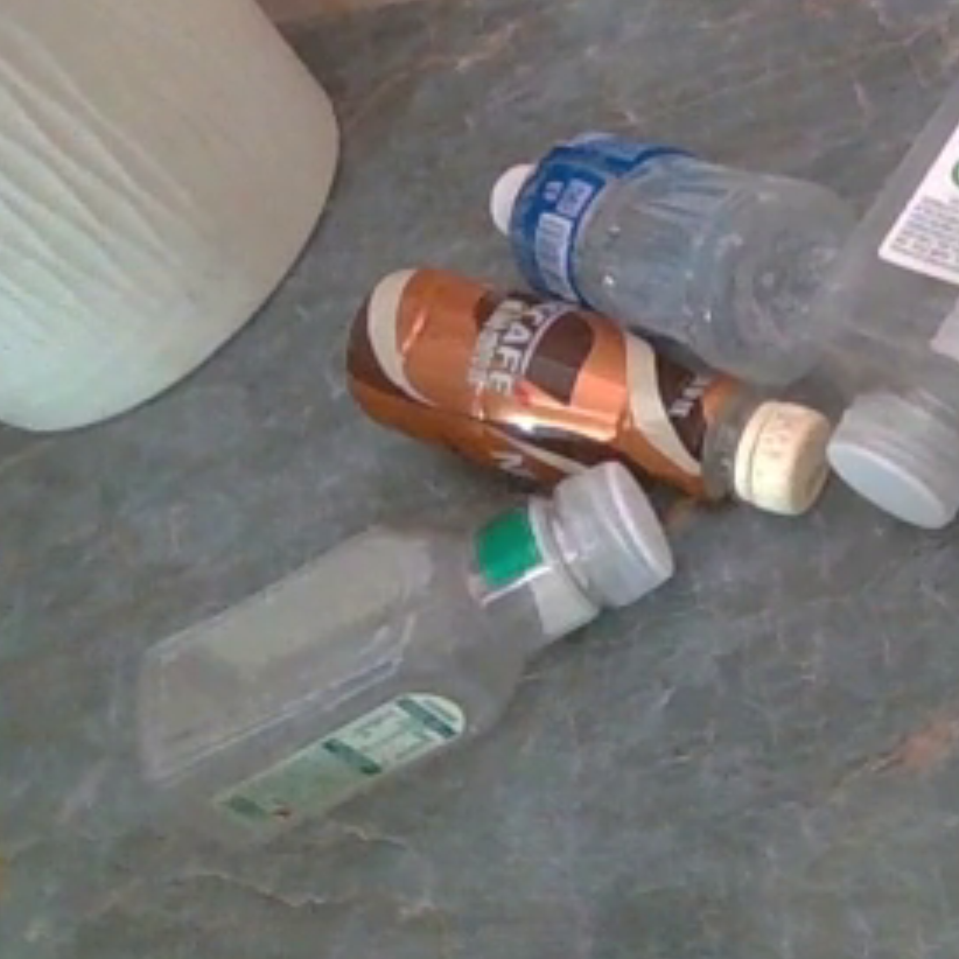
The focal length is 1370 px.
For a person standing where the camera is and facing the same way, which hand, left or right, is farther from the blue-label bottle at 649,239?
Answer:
left
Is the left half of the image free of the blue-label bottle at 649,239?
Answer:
yes
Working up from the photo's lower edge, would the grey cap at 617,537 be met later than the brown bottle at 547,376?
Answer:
no
